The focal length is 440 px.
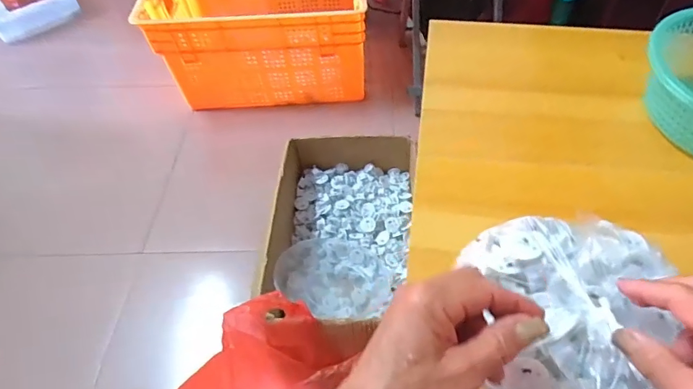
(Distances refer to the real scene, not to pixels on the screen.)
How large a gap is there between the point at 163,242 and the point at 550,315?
3.365ft

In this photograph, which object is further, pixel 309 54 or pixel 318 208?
pixel 309 54

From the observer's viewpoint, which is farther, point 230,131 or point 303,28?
point 230,131

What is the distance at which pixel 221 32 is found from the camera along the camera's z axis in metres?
1.14

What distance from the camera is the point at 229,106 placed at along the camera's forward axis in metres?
1.34

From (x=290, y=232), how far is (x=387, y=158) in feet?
0.97

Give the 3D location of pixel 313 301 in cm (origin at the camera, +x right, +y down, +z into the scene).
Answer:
(-6.8, 22.0, 94.2)

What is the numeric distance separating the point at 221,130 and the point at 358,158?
1.448ft

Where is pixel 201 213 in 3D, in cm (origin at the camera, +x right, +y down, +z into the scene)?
(-38.6, 5.0, 123.0)

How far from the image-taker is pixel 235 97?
4.314ft

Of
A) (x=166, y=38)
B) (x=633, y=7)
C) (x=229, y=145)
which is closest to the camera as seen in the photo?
(x=633, y=7)

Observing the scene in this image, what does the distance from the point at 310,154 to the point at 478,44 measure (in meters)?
0.53

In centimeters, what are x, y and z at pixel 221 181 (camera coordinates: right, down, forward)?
(-34.9, -4.0, 127.3)

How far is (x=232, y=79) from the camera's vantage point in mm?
1262

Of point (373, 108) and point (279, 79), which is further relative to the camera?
point (373, 108)

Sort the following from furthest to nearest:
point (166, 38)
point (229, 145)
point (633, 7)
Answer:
point (229, 145) > point (166, 38) > point (633, 7)

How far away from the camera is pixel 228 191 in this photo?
1.28m

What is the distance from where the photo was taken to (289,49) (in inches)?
45.88

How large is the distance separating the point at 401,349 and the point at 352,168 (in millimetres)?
869

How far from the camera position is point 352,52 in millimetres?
1187

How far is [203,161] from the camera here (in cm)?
126.5

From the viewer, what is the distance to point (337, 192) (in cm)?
106.5

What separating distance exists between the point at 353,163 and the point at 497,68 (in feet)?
1.63
